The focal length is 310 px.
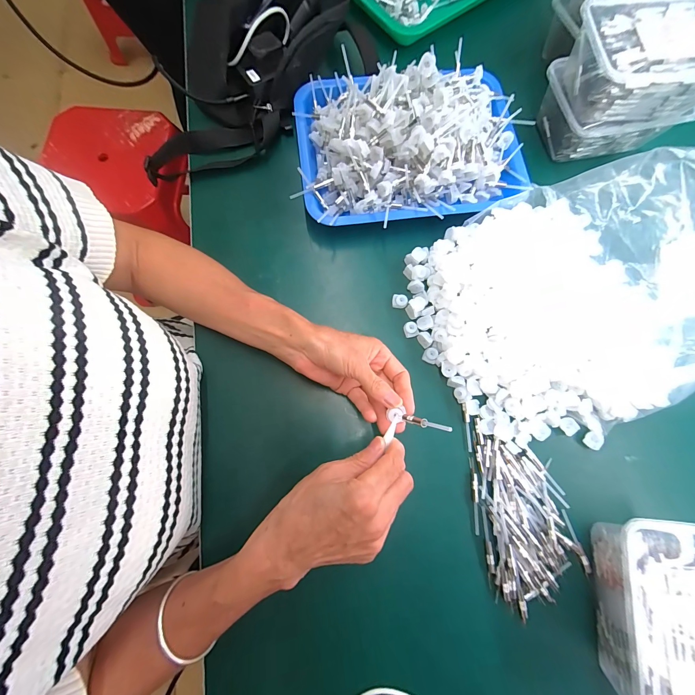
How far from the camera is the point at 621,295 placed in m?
0.38

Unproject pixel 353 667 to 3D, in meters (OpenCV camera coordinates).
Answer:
(0.006, 0.310, 0.296)

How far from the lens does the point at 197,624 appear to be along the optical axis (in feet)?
0.78

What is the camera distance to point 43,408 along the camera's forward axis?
181mm

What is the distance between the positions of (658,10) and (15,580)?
0.75 m

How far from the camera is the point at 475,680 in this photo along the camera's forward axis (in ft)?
0.96

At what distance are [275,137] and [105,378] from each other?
0.38 meters

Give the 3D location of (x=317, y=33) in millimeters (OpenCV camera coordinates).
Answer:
(-38, -395, 386)

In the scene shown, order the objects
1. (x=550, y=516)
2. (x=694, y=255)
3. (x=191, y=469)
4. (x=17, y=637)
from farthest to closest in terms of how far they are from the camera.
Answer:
(x=694, y=255)
(x=550, y=516)
(x=191, y=469)
(x=17, y=637)

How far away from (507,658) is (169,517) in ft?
1.14

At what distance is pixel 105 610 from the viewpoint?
20.7cm

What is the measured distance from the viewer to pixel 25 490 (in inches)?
6.70

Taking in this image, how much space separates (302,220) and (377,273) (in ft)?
0.40

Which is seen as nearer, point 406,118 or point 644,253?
point 406,118

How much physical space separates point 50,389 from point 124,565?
0.13m

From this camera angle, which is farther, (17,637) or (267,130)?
(267,130)

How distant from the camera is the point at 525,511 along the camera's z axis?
313mm

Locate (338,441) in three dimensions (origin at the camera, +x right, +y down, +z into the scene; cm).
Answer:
(-1.0, 10.5, 34.3)

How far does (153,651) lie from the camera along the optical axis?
24.3 centimetres

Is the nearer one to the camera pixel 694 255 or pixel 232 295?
pixel 232 295

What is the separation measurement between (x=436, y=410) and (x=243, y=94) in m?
0.49

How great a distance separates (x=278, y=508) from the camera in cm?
24.2

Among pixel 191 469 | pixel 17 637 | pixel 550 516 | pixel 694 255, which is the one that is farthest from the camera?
pixel 694 255
